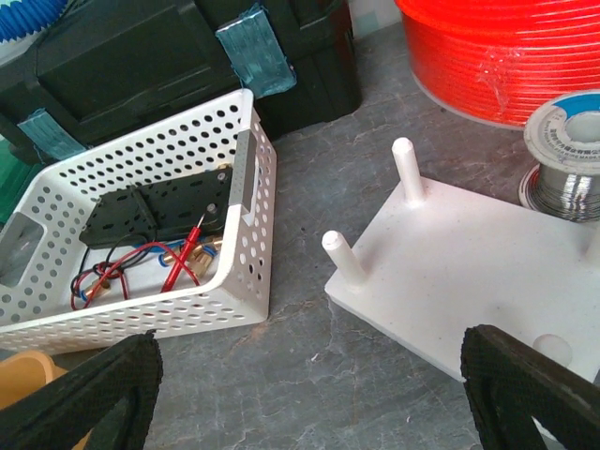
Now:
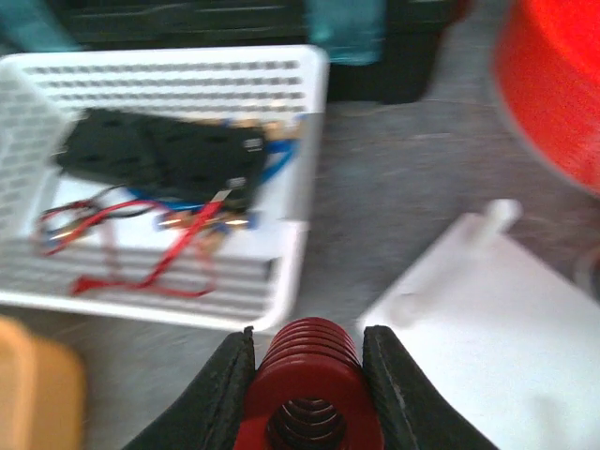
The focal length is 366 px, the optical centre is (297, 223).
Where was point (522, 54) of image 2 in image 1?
[413, 41]
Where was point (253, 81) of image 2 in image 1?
[213, 131]
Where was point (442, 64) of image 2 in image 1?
[371, 78]
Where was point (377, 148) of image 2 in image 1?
[328, 155]
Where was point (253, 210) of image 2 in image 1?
hidden
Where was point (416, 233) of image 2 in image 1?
[370, 208]
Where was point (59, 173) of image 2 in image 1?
[89, 250]
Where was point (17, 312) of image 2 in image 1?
[59, 364]
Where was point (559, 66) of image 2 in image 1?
[431, 35]
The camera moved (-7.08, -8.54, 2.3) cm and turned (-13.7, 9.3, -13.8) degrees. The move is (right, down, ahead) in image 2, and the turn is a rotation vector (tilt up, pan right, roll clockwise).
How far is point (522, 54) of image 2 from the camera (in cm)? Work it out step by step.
Match in image 1: (413, 41)
Lens distortion: small
Corrected for the turn = (413, 41) rotated by (13.7, -9.3, 13.8) degrees = (418, -39)
Parallax in x = 418 - 522 = -104 px
Pixels from centre = 418 - 297 = 121 px
Depth = (focal length · move right - pixels from centre · move ahead) / parallax = (366 · (-7.08) - 121 · 2.3) / (-104) = (-2591.28 - 278.3) / (-104) = -2869.58 / (-104) = 27.6 cm
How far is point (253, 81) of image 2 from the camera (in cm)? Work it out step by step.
Match in image 1: (213, 131)
Lens distortion: small
Corrected for the turn = (213, 131) rotated by (13.7, -9.3, 13.8) degrees = (176, -6)
Parallax in y = -6 - 81 = -87 px
Pixels from centre = -6 - 223 = -229 px
Depth = (focal length · move down - pixels from centre · move ahead) / parallax = (366 · (-8.54) - (-229) · 2.3) / (-87) = (-3125.64 - (-526.7)) / (-87) = -2598.94 / (-87) = 29.9 cm
